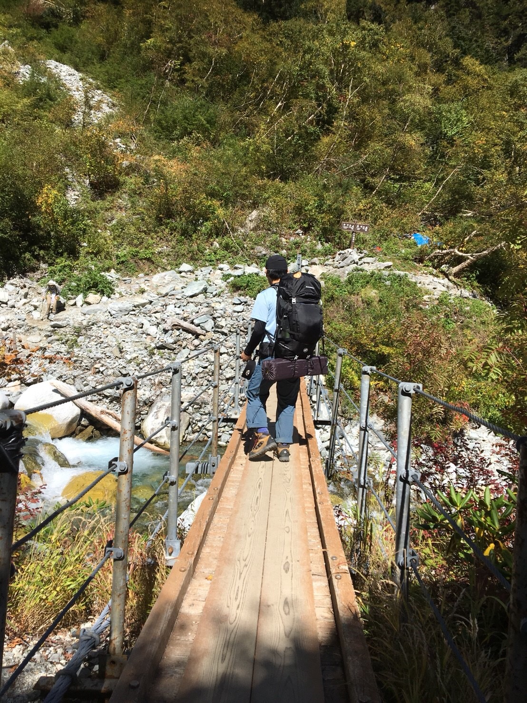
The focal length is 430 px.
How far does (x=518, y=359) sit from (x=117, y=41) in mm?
26366

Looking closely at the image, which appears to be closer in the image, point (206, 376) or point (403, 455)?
point (403, 455)

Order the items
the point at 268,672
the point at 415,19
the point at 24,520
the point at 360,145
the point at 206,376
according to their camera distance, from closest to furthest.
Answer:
the point at 268,672
the point at 24,520
the point at 206,376
the point at 360,145
the point at 415,19

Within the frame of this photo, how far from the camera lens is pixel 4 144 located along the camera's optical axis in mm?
12484

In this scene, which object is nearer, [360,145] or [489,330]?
[489,330]

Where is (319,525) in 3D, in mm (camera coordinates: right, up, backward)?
(378, -1169, -2875)

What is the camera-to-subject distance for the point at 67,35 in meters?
22.1

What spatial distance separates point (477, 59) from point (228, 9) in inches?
561

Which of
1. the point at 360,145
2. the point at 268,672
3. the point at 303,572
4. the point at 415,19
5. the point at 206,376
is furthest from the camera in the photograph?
the point at 415,19

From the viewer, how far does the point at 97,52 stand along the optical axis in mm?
21594

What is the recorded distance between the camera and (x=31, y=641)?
2.74 metres

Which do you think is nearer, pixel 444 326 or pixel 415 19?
pixel 444 326

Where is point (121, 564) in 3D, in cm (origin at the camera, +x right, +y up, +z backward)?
(-67, -101, -203)

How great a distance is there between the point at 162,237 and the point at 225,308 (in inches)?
195

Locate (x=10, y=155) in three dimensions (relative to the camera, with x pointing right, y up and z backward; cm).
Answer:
(-708, 549, -1199)

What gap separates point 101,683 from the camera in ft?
6.15

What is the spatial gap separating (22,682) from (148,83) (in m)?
22.7

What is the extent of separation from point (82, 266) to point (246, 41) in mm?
14820

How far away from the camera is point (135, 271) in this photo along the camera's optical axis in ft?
39.5

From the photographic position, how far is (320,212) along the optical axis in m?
14.3

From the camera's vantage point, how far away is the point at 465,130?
18.3 m

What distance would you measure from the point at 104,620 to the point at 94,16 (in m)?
29.6

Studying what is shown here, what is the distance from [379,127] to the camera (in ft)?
55.7
